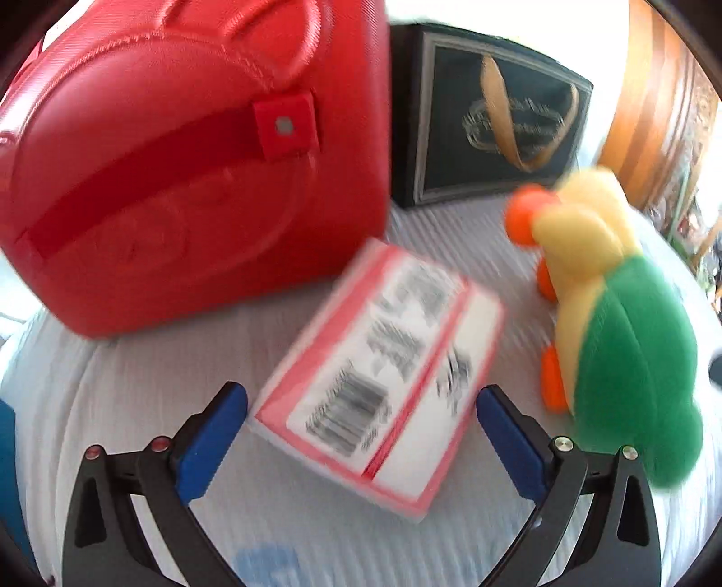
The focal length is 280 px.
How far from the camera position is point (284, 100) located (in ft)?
0.282

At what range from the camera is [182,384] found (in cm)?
14.3

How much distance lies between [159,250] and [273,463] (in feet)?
0.427

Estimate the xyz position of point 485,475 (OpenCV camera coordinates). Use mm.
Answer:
(63, 85, 110)

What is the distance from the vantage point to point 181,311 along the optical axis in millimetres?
162

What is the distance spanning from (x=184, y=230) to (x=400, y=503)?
0.522 feet

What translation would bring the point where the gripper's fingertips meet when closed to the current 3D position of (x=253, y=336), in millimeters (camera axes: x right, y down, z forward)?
(-66, -15, 32)

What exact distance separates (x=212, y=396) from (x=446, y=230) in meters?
0.206

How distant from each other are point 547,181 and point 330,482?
391mm

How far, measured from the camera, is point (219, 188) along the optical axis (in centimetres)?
11.2

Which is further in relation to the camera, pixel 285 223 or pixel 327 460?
pixel 285 223

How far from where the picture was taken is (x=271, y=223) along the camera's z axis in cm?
13.7

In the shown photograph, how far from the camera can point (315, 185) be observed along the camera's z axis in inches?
5.11

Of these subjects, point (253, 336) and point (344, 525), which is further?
point (253, 336)

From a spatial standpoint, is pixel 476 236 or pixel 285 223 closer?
pixel 285 223

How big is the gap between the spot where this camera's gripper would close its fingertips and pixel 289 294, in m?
0.080

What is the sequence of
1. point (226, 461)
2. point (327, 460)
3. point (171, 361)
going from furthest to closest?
point (171, 361)
point (226, 461)
point (327, 460)

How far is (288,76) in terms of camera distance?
0.269 feet

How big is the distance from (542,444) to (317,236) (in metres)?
0.145

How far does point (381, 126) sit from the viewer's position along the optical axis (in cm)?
12.2

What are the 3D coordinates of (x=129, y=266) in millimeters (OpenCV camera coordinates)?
(-137, -23, 121)

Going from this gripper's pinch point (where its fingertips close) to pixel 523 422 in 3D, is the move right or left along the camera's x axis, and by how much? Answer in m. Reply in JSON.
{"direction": "right", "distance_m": 0.055}

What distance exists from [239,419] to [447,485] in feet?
0.331

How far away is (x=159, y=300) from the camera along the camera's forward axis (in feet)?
0.489

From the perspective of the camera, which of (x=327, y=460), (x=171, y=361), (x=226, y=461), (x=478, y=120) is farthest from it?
(x=478, y=120)

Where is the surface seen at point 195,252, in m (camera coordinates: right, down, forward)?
(-0.092, -0.029, 0.133)

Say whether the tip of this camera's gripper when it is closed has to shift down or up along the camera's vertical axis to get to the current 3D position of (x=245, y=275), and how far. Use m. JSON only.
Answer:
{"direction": "up", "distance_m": 0.053}
